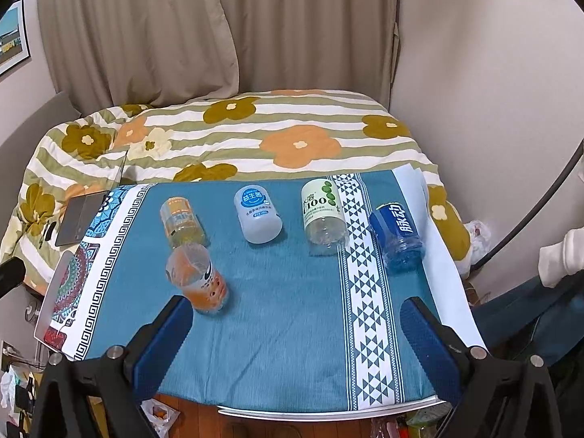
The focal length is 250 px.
Input: Horizontally speaking, is the white cup at (257, 216) between the blue cup at (399, 234) and the right edge of the image?
[a] no
[b] yes
Output: a
Input: Suppose the white cup at (257, 216) stays put and the blue cup at (399, 234) gets nudged toward it. Seen from the camera, does the blue cup at (399, 234) slide left or right?
[a] left
[b] right
Output: a
